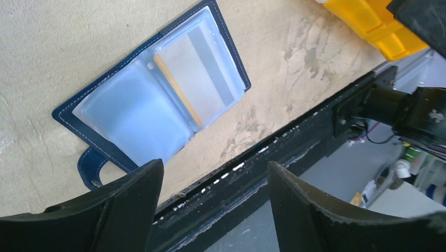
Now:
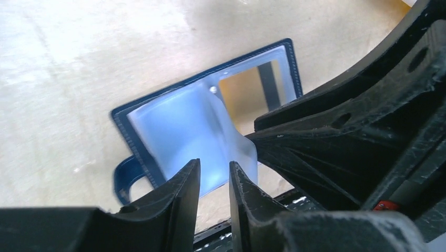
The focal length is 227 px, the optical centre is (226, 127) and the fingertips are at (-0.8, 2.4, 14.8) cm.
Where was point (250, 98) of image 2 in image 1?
[189, 69]
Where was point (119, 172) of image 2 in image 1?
[82, 164]
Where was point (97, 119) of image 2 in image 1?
[33, 123]
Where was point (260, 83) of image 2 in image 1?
[194, 51]
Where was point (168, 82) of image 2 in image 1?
[102, 69]
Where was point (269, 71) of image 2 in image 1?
[200, 36]
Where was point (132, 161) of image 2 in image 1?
[91, 152]
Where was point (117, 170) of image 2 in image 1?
[80, 163]
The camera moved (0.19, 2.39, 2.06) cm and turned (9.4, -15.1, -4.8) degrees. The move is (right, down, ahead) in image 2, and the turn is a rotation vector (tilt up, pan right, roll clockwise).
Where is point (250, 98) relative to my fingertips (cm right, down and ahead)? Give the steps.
In image 1: (189, 69)
Lens distortion: small
With the camera's turn undone = (189, 69) rotated by (-9.4, 15.1, 4.8) degrees = (253, 107)
Shift in y = 107 - 98 = 9 px, too small to triangulate
Estimated depth ~ 19.7 cm
Right of the camera = (x - centre x) * depth / focal length = (250 - 226) * 19.7 / 227 = 2.1 cm
Down from the camera = (y - centre y) * depth / focal length = (98 - 127) * 19.7 / 227 = -2.5 cm
From the fingertips = (right, down, depth) - fingertips = (2.1, -2.5, 19.7) - (-0.8, 2.4, 14.8) = (2.9, -4.9, 4.9) cm
Would closing now pinch that exact spot? no
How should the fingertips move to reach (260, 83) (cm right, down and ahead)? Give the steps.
In image 1: (194, 51)
Lens distortion: small
With the camera's turn undone = (194, 51) rotated by (-9.4, 15.1, 4.8) degrees = (259, 91)
Shift in y = 91 - 83 = 8 px, too small to triangulate
Estimated depth ~ 19.5 cm
Right of the camera = (x - centre x) * depth / focal length = (260 - 226) * 19.5 / 227 = 2.9 cm
Down from the camera = (y - centre y) * depth / focal length = (83 - 127) * 19.5 / 227 = -3.8 cm
From the fingertips = (right, down, depth) - fingertips = (2.9, -3.8, 19.5) - (-0.8, 2.4, 14.8) = (3.7, -6.2, 4.7) cm
Would closing now pinch that exact spot? no
